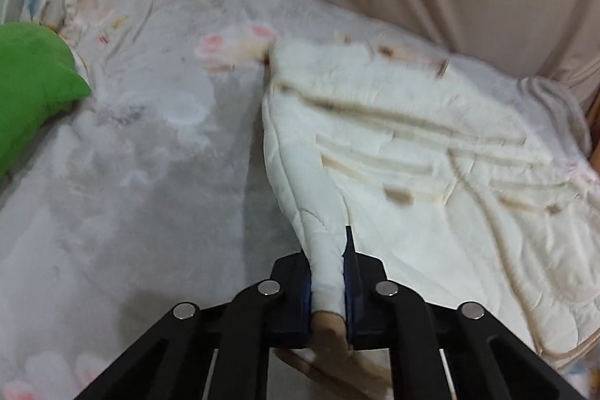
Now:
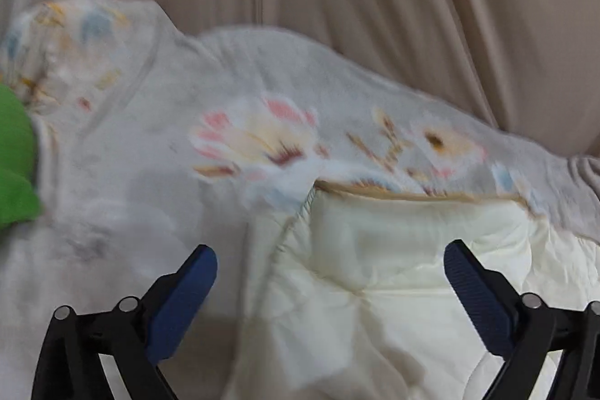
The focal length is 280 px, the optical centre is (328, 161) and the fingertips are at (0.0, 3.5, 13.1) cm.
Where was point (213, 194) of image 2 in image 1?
[219, 81]
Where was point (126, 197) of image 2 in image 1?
[152, 88]
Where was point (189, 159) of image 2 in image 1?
[197, 64]
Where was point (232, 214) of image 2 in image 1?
[236, 90]
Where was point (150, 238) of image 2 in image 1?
[176, 106]
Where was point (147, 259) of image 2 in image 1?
[177, 116]
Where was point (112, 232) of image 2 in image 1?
[145, 106]
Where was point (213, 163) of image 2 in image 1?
[216, 64]
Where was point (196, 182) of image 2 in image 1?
[205, 75]
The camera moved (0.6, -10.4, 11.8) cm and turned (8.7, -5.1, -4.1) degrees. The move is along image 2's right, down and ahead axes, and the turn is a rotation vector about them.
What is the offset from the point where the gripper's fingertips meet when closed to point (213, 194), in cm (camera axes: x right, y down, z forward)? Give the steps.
Match in image 1: (219, 81)
Lens distortion: too large to triangulate
Estimated depth ≈ 28.3 cm
Right of the camera ≈ -12.5 cm
Down from the camera ≈ 3.5 cm
From the fingertips = (right, down, depth) − fingertips = (-12.5, 3.5, 28.3) − (0.0, 3.5, 13.1) = (-12.5, 0.0, 15.2) cm
If I closed now, would that point be between the fingertips? no
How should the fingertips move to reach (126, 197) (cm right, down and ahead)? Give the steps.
Match in image 1: (152, 88)
Lens distortion: too large to triangulate
Estimated depth ≈ 23.7 cm
Right of the camera ≈ -21.3 cm
Down from the camera ≈ 3.8 cm
From the fingertips = (right, down, depth) − fingertips = (-21.3, 3.8, 23.7) − (0.0, 3.5, 13.1) = (-21.3, 0.3, 10.6) cm
If I closed now, would that point be between the fingertips? no
